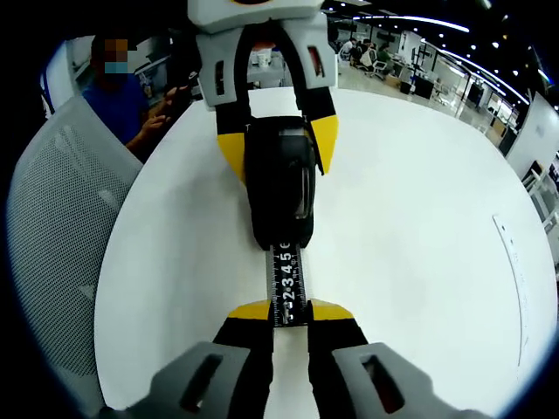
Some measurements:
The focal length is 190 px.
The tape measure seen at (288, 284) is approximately 2.2 centimetres in width.
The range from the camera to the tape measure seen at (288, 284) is 12.3 centimetres.
